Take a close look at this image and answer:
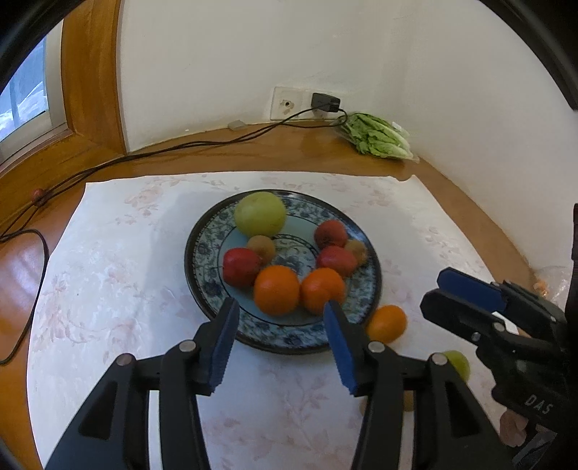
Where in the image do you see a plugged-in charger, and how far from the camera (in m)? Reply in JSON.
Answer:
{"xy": [325, 102], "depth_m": 0.449}

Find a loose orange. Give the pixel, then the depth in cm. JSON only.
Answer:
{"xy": [386, 322], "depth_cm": 15.0}

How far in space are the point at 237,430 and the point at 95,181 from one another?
381mm

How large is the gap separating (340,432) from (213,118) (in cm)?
51.6

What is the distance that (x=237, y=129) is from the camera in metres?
0.414

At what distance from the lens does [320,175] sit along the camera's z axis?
1.055 ft

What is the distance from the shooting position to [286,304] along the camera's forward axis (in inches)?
5.87

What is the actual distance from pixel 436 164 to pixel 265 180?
0.591 m

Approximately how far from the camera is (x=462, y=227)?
0.334 meters

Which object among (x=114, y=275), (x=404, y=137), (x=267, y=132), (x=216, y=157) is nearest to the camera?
(x=114, y=275)

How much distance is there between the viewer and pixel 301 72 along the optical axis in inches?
16.09

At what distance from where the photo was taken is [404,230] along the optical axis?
0.270 m

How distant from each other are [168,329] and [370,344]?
138 mm

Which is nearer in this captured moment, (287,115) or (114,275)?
(114,275)

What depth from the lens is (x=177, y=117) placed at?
334 mm

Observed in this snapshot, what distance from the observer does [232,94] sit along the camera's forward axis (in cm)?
36.7

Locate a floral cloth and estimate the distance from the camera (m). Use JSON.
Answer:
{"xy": [108, 289], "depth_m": 0.148}

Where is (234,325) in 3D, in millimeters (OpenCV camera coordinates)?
(-22, 37, 100)

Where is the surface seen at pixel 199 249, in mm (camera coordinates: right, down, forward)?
(-69, 1, 180)

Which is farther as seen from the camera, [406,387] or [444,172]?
[444,172]

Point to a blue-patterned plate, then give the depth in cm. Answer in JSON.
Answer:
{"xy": [202, 274], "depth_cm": 16.7}
